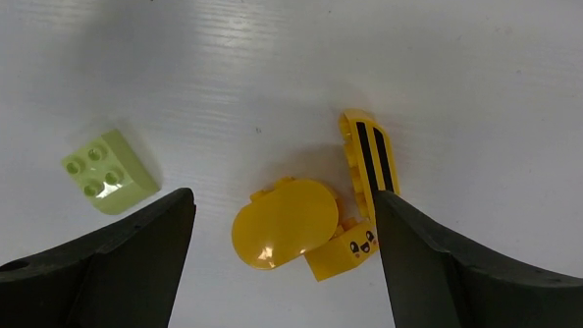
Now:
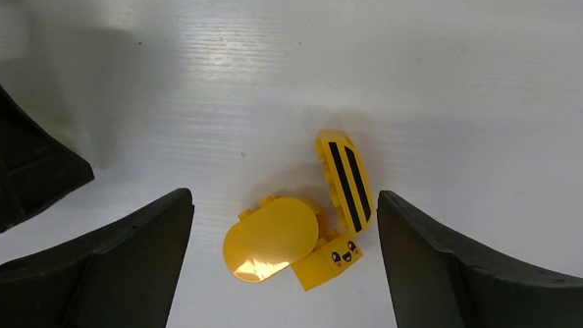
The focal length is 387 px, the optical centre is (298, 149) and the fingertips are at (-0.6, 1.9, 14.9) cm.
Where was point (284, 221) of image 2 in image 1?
[301, 205]
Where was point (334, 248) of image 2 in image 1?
[352, 238]
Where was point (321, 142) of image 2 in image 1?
[348, 122]
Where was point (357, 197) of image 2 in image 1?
[382, 184]
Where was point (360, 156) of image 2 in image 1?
[388, 139]
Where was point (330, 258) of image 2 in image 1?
[348, 248]
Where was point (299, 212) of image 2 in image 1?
[317, 197]
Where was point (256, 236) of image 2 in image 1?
[268, 220]
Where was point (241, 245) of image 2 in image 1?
[252, 228]
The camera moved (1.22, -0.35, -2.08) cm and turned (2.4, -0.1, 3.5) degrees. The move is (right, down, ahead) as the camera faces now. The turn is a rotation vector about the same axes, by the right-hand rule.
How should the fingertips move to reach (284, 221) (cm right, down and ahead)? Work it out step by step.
In image 1: (301, 205)
Lens distortion: small
Without the rotation = (301, 205) rotated by (-2.4, 0.1, -3.5) degrees = (306, 221)
Disparity in x = 306 - 284 = 22 px
Pixels from centre = 306 - 298 = 8 px
Depth = (focal length * move right - pixels from centre * move ahead) / disparity = (387 * 1.22 - 8 * (-2.08)) / 22 = (472.14 - (-16.64)) / 22 = 488.78 / 22 = 22.2 cm
Right of the camera = (x - centre x) * depth / focal length = (284 - 298) * 22.2 / 387 = -0.8 cm
Down from the camera = (y - centre y) * depth / focal length = (221 - 149) * 22.2 / 387 = 4.1 cm
From the fingertips = (right, down, depth) - fingertips = (-0.8, 4.1, 22.2) - (-0.6, 1.9, 14.9) = (-0.2, 2.2, 7.3) cm
Would closing now pinch that exact spot? no
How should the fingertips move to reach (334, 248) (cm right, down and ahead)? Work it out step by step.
In image 1: (352, 238)
Lens distortion: small
Without the rotation = (352, 238) rotated by (-2.4, 0.1, -3.5) degrees = (359, 252)
Disparity in x = 359 - 334 = 25 px
Pixels from centre = 359 - 298 = 61 px
Depth = (focal length * move right - pixels from centre * move ahead) / disparity = (387 * 1.22 - 61 * (-2.08)) / 25 = (472.14 - (-126.88)) / 25 = 599.02 / 25 = 24.0 cm
Right of the camera = (x - centre x) * depth / focal length = (334 - 298) * 24.0 / 387 = 2.2 cm
Down from the camera = (y - centre y) * depth / focal length = (248 - 149) * 24.0 / 387 = 6.1 cm
From the fingertips = (right, down, depth) - fingertips = (2.2, 6.1, 24.0) - (-0.6, 1.9, 14.9) = (2.8, 4.2, 9.1) cm
Would closing now pinch that exact spot? no
